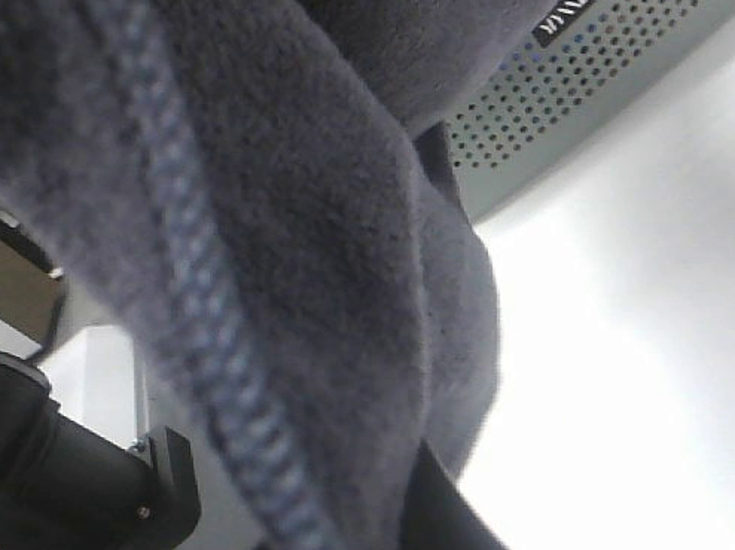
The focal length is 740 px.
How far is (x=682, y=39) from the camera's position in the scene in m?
0.47

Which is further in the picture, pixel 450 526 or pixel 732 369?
pixel 732 369

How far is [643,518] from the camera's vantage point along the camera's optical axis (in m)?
0.34

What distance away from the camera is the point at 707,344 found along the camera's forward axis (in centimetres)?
36.9

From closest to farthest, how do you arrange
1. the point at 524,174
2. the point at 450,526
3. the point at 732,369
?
the point at 450,526
the point at 732,369
the point at 524,174

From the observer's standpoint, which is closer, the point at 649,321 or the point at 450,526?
the point at 450,526

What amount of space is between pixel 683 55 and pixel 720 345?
206 millimetres

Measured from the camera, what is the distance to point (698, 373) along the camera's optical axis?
0.36m

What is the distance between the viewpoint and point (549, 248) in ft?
1.49

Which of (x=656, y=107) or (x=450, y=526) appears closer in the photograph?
(x=450, y=526)

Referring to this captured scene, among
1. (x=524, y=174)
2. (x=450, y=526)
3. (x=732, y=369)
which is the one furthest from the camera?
(x=524, y=174)

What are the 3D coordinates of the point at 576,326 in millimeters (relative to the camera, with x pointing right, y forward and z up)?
(116, 414, -29)

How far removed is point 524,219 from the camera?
1.575ft

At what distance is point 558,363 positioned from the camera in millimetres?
408

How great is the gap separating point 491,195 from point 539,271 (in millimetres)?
71

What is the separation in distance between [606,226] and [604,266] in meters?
0.03

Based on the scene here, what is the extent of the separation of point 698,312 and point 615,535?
0.395ft

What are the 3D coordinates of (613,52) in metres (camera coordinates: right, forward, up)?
(0.151, 0.459, 0.136)

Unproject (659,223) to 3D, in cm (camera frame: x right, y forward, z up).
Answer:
(16.5, 42.1, 2.9)

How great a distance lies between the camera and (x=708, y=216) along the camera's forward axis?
407 mm

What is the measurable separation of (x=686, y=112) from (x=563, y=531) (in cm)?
26.1

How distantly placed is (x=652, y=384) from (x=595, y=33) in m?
0.21

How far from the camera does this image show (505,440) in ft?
1.31
